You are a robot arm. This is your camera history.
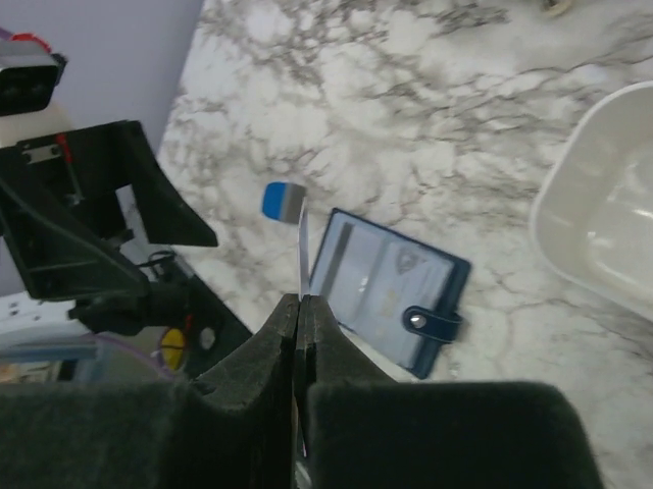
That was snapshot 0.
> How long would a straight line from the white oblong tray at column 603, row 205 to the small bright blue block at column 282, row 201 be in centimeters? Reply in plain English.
29.9 centimeters
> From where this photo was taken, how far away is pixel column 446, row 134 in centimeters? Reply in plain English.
Close to 37.1 centimeters.
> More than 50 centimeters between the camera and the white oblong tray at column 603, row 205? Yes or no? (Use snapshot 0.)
No
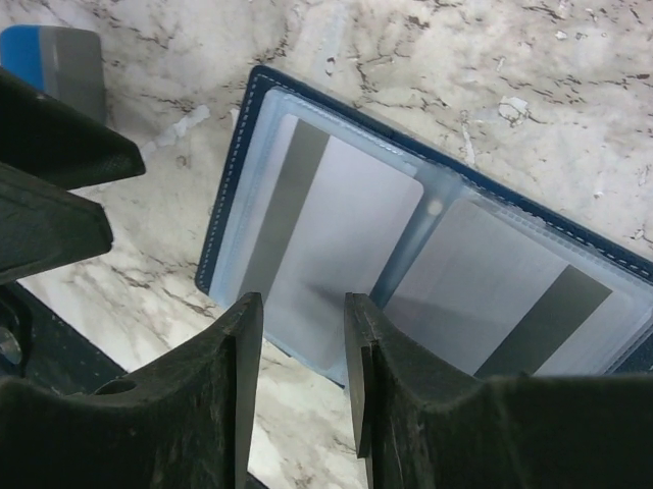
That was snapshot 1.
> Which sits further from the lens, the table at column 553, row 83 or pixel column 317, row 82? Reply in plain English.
Pixel column 317, row 82.
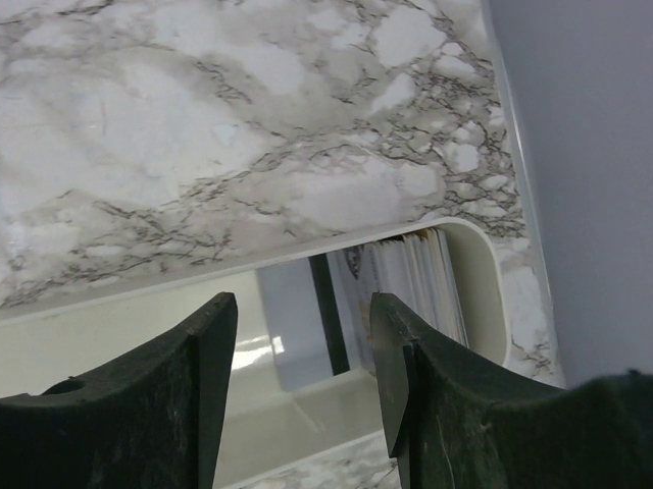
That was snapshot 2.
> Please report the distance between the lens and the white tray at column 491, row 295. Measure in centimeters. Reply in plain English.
The depth is 25.8 centimeters.
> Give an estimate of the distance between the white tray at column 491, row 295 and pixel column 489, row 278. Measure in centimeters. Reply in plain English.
1.0 centimeters or so.
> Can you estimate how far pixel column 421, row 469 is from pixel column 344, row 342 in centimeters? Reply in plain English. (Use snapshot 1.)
About 11.2 centimeters.
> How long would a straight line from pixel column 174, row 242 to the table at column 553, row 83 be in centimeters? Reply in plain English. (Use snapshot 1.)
17.0 centimeters or so.
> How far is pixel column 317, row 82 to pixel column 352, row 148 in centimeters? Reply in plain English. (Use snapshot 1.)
I get 2.9 centimeters.
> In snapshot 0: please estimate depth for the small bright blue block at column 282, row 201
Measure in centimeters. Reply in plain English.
47.8 centimeters, roughly.
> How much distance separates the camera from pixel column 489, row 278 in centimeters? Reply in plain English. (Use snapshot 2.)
Approximately 26.0 centimeters.
